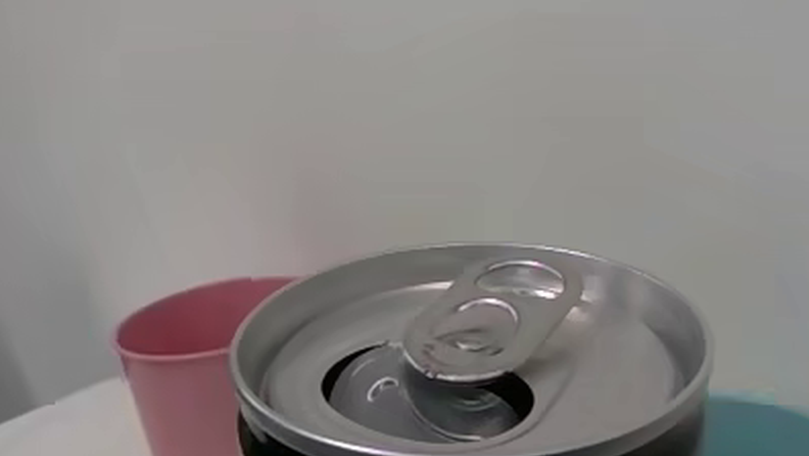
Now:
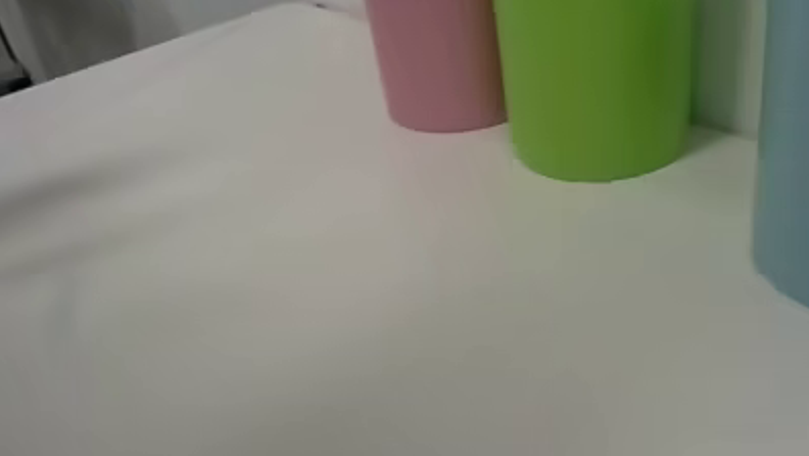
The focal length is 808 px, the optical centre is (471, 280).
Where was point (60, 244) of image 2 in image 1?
out of view
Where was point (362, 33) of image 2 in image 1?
hidden
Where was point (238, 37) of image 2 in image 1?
[45, 438]
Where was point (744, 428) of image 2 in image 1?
out of view
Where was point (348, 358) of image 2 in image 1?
out of view
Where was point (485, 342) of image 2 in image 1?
out of view
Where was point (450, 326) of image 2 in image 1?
out of view
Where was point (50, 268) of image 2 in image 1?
out of view
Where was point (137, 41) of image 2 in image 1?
out of view
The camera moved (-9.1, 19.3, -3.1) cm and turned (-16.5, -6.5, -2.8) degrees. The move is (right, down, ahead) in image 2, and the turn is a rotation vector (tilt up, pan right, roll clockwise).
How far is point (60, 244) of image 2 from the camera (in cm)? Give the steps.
In image 1: out of view, so can't triangulate
Depth by eye: about 64.5 cm
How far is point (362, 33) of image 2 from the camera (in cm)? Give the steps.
In image 1: hidden, so can't triangulate
Depth by eye: about 98.1 cm
